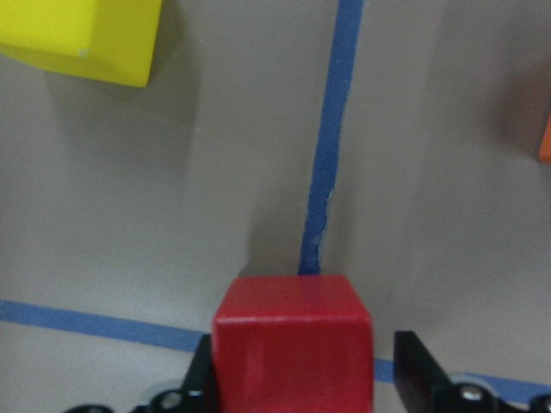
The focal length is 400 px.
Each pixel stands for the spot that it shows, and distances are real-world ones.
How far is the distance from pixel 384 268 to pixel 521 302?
2.27 inches

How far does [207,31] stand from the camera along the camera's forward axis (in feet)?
0.538

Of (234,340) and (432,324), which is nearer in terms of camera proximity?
(234,340)

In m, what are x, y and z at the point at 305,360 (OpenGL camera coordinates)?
(0.008, -0.046, -0.121)

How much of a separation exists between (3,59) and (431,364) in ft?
0.680

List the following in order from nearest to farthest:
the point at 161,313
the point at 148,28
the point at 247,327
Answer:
1. the point at 247,327
2. the point at 148,28
3. the point at 161,313

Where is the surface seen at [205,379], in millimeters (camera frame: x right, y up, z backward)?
(-22, -52, -120)

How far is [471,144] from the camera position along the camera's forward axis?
161mm

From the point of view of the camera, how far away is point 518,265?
0.537 ft

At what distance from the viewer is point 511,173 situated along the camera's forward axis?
16.1 centimetres

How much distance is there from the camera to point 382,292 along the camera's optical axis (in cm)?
16.9

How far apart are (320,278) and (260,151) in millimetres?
58

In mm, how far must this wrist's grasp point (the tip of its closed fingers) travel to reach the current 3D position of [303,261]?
36

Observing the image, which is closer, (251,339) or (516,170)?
(251,339)

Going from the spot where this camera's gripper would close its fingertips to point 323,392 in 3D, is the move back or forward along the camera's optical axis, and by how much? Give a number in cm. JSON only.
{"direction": "back", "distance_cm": 3.9}

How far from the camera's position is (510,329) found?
0.545 ft

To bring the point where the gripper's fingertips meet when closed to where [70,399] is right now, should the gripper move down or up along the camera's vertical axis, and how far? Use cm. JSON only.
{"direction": "down", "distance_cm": 3.2}

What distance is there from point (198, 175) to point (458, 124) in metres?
0.109

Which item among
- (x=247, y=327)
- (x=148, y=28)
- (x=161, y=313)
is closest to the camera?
(x=247, y=327)

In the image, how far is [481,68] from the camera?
0.158 m

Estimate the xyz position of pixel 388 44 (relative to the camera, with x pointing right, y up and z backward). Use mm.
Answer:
(45, 65, -160)

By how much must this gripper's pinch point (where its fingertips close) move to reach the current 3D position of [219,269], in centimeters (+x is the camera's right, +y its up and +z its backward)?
(-3.7, 3.0, -1.3)

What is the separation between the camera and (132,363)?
180mm

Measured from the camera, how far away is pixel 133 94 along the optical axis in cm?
16.9

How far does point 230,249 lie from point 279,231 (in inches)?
0.89

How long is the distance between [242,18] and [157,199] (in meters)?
0.083

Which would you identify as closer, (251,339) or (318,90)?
(251,339)
